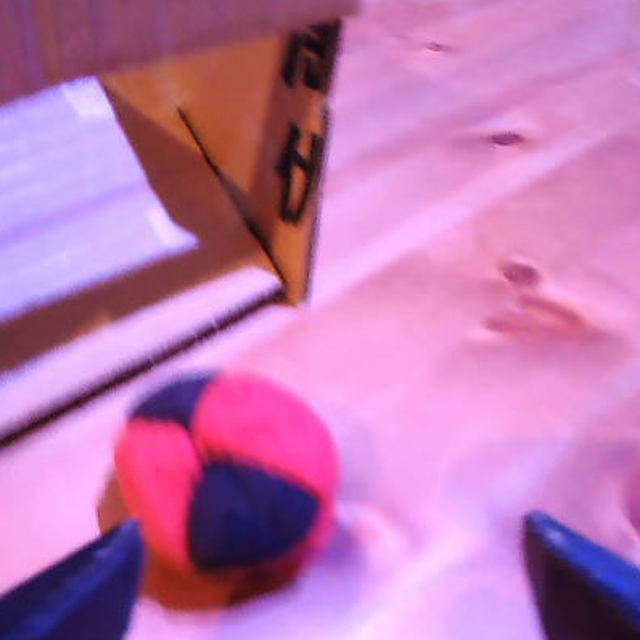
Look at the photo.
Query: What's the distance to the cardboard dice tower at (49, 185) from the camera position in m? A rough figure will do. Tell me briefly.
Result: Approximately 0.24 meters.
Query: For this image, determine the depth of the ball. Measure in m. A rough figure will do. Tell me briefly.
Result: Approximately 0.18 meters.
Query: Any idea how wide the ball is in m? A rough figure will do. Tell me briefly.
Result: 0.06 meters
